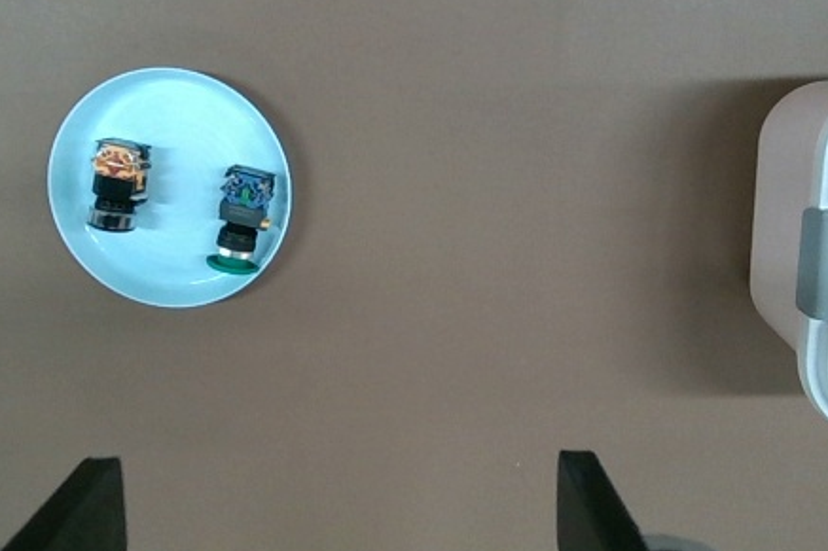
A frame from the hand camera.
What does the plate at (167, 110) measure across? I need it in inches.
7.5 in

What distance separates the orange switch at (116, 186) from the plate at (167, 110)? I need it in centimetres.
6.9 cm

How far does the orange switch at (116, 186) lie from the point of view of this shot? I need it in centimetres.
55.0 cm

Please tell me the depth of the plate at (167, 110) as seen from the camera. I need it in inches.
22.2 in

